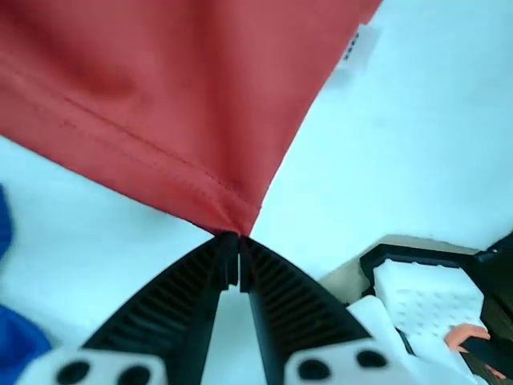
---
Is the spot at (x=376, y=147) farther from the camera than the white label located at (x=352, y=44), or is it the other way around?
the spot at (x=376, y=147)
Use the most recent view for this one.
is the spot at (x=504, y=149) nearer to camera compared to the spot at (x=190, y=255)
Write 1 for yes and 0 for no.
0
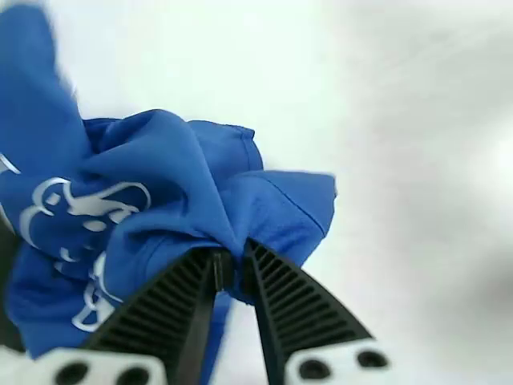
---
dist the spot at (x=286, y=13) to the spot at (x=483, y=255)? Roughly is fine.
21 centimeters
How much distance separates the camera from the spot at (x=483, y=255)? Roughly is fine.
25 centimeters
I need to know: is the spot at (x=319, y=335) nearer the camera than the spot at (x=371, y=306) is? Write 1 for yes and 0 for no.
1
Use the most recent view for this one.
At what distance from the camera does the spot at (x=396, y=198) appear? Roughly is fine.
25 centimeters
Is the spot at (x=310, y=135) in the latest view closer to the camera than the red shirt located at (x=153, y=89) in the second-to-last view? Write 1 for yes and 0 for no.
0
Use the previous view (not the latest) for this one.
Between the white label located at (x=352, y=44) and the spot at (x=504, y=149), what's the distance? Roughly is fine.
9 centimeters
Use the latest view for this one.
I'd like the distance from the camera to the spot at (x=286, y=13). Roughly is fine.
24 centimeters
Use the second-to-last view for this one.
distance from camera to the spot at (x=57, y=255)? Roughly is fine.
15 centimeters
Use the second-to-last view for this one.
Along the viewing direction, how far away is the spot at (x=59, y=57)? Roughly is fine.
11 centimeters
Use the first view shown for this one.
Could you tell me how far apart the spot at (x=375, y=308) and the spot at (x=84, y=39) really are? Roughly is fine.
17 centimeters
